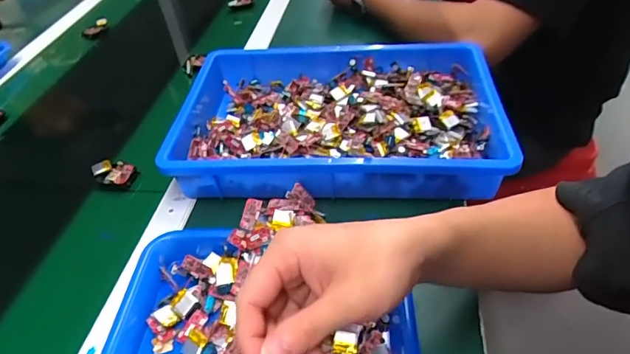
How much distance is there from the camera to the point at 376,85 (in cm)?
58.6

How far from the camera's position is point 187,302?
39.9 cm

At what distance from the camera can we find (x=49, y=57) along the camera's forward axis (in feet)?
3.341

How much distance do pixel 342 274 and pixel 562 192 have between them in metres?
0.221

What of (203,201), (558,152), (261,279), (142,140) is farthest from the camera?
(142,140)

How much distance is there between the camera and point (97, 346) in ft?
1.283

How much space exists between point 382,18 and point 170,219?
1.603ft

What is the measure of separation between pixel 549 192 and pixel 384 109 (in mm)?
221

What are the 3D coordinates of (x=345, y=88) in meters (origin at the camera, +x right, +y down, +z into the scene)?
(0.040, -0.116, 0.591)

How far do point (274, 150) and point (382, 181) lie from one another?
0.426 ft

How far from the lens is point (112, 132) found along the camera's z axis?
1.390 metres

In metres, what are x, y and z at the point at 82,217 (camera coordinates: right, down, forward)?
(-0.293, 0.051, 0.570)

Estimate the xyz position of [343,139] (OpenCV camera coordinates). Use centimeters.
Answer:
(3.3, -4.5, 52.8)

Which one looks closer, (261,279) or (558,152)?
(261,279)

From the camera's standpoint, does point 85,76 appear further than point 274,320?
Yes

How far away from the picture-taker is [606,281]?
339 mm

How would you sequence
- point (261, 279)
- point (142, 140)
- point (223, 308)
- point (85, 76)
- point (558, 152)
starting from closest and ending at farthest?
point (261, 279) < point (223, 308) < point (558, 152) < point (85, 76) < point (142, 140)

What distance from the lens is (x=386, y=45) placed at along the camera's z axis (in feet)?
1.956

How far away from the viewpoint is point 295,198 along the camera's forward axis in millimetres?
431

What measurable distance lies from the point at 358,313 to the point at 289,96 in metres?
0.380

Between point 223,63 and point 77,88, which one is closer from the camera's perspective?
point 223,63

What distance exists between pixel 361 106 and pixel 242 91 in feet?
0.562

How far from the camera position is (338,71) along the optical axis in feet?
2.103
